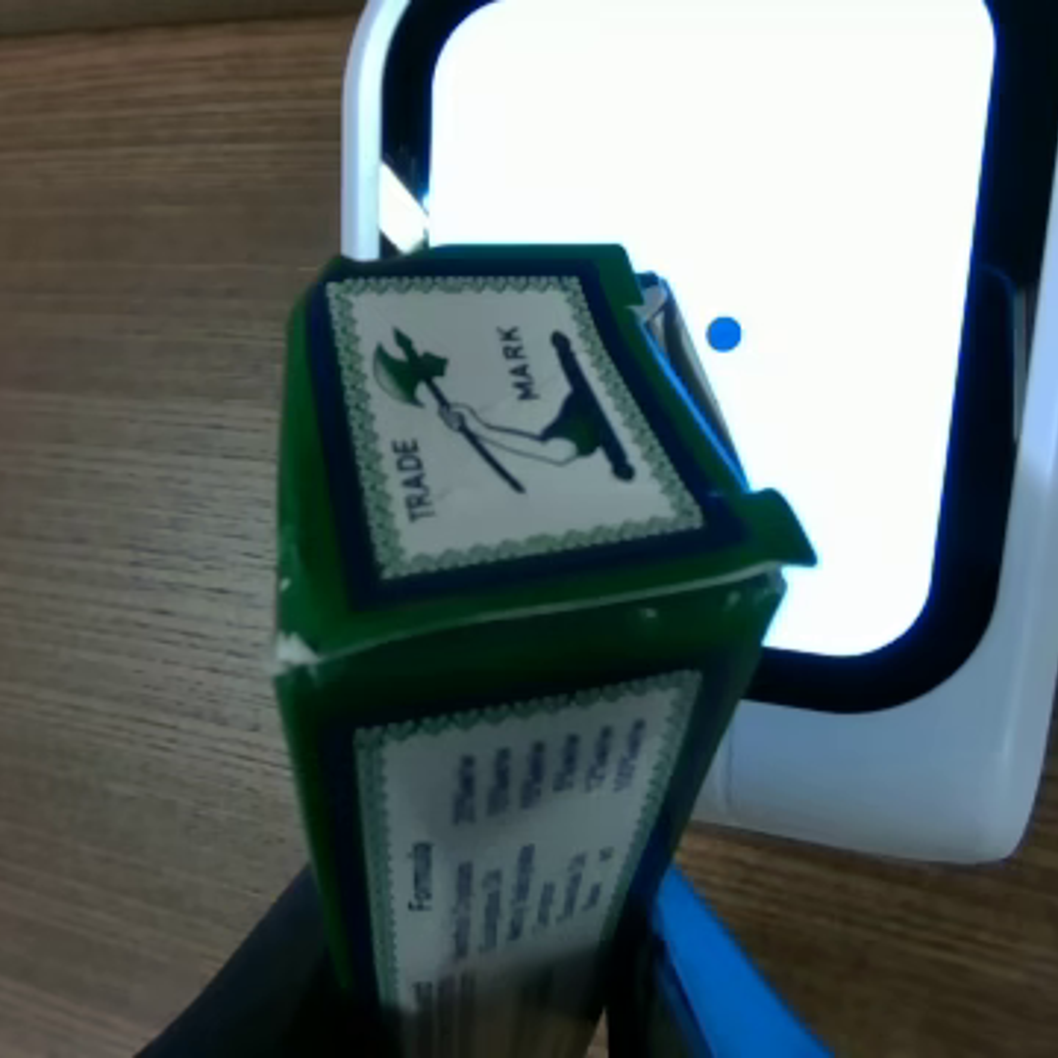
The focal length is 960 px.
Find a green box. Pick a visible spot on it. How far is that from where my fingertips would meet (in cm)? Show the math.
Where the fingertips would meet: pixel (494, 877), depth ≈ 9.5 cm
Green box: pixel (536, 548), depth ≈ 5.0 cm
Ahead = object depth − fingertip depth = 5.0 − 9.5 = -4.5 cm
Right of the fingertips ≈ 0.2 cm
Down from the fingertips ≈ -3.4 cm
Straight-line distance = √(ahead² + right² + down²) = √((-4.5)² + 0.2² + (-3.4)²) = 5.6 cm
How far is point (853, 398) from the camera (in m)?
0.103
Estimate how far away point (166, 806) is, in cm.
20.9
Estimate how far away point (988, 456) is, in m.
0.100
